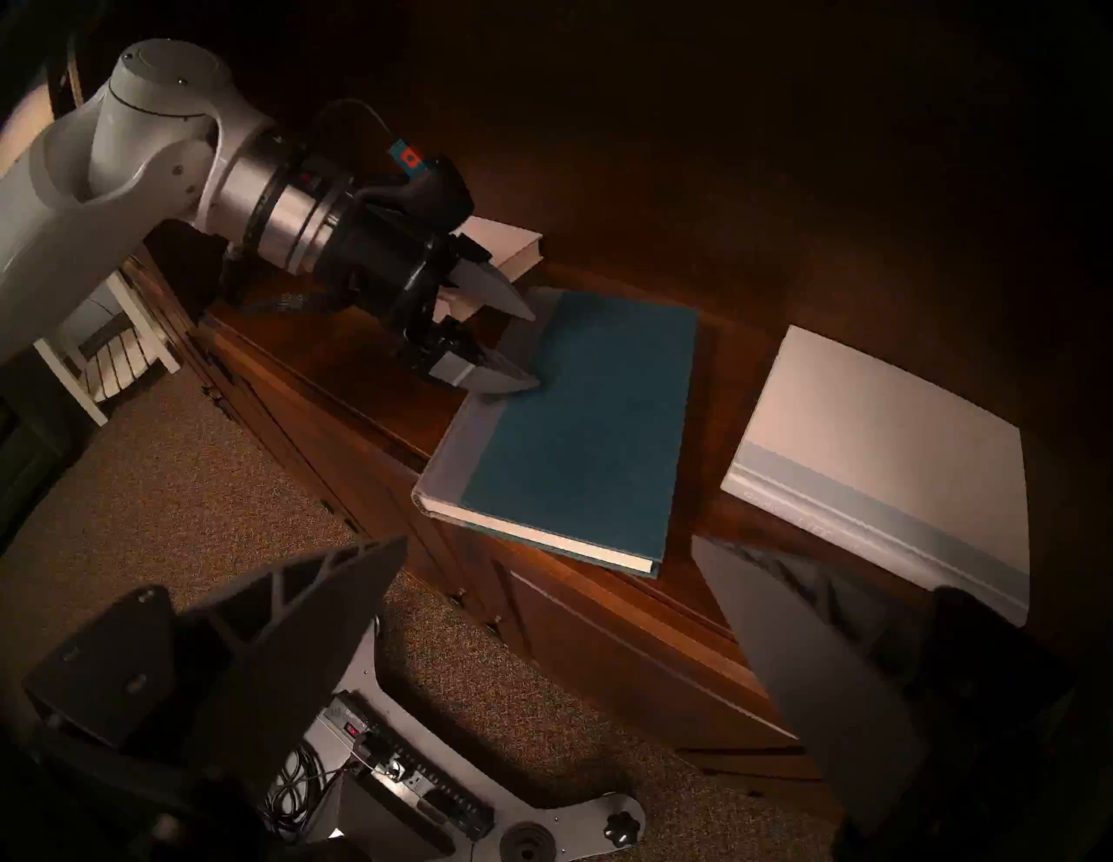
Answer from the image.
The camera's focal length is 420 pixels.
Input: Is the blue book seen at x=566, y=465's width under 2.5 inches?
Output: No
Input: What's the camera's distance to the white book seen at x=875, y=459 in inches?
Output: 11.1 inches
